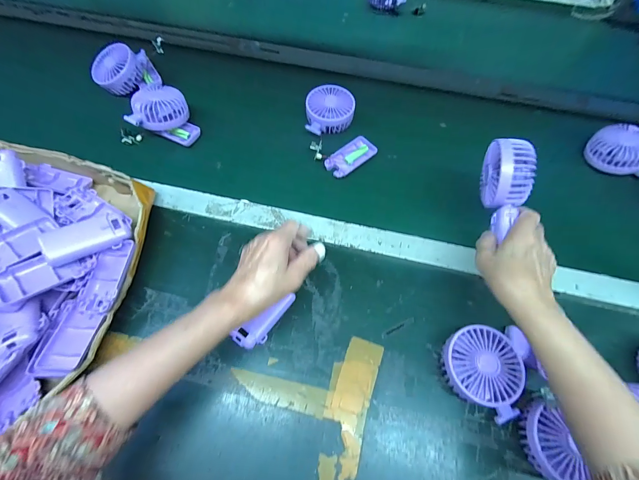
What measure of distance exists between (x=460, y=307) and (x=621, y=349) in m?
0.368

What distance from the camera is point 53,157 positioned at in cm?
46.4

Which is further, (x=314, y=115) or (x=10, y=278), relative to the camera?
(x=314, y=115)

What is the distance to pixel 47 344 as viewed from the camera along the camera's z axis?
355 mm

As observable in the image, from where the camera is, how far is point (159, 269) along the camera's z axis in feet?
1.467

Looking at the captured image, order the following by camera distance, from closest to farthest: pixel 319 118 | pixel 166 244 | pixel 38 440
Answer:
pixel 38 440 → pixel 166 244 → pixel 319 118

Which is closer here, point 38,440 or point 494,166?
point 38,440

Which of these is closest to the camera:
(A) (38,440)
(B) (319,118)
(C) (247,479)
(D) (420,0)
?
(A) (38,440)

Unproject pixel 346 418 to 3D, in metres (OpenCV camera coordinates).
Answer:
(0.032, 0.213, 0.365)

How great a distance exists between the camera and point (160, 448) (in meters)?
0.345

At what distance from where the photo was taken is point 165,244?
1.517 ft

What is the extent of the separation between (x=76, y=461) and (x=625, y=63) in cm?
130.1

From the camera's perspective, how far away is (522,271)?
1.029 ft

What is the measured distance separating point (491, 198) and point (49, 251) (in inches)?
21.51

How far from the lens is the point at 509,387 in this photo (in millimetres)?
351

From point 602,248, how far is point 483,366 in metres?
0.488

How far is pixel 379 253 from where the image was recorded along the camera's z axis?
461 mm

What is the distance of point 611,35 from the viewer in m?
0.795

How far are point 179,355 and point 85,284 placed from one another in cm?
21.2

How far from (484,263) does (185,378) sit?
37.9 cm

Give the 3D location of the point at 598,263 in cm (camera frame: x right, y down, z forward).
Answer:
(57.6, 4.9, 63.2)

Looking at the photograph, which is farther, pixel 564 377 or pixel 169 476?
pixel 169 476

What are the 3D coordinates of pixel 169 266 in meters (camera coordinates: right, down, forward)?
(-0.221, 0.039, 0.449)
